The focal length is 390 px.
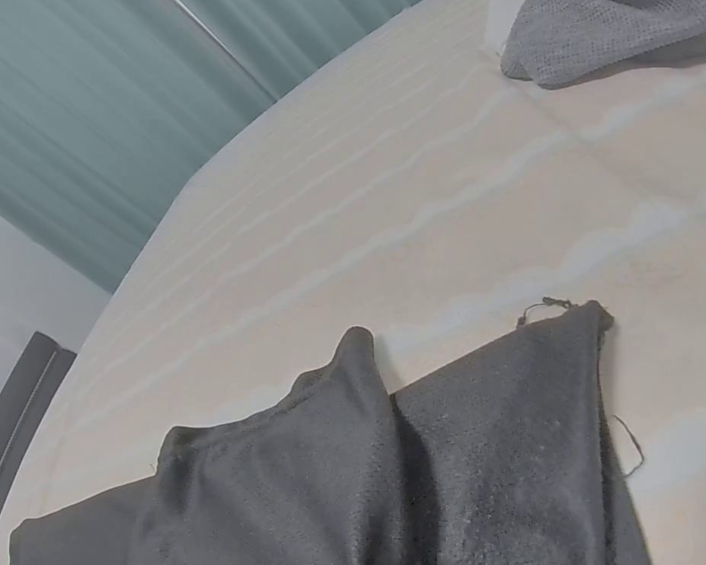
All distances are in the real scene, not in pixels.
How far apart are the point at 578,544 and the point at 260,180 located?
0.524 meters

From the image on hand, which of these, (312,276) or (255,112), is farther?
(255,112)

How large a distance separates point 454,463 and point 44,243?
2.743 meters

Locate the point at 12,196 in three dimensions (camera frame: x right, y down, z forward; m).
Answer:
(-1.872, -0.591, 1.817)

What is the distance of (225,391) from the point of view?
8.79 inches

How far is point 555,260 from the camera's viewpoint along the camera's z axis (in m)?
0.137

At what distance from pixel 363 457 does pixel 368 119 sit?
355 mm

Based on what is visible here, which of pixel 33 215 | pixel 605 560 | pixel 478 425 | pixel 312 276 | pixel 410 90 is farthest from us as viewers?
pixel 33 215

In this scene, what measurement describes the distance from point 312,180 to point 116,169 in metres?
1.772

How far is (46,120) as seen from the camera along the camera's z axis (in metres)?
1.536

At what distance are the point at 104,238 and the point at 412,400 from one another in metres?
2.368

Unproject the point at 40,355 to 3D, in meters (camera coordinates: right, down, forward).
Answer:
(-1.758, 0.317, 1.836)

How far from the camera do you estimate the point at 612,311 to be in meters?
0.110

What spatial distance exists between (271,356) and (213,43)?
1.516 metres

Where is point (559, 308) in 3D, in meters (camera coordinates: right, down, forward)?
(0.068, 0.006, 0.123)

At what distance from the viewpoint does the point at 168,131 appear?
61.94 inches

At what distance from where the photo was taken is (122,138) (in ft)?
5.257

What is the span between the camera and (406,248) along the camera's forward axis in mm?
201

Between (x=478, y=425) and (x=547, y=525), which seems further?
(x=478, y=425)

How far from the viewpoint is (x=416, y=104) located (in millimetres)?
341

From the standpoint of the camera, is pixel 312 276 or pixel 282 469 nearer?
pixel 282 469

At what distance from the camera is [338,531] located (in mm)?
106

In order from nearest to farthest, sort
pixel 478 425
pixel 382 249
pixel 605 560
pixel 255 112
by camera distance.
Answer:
pixel 605 560, pixel 478 425, pixel 382 249, pixel 255 112
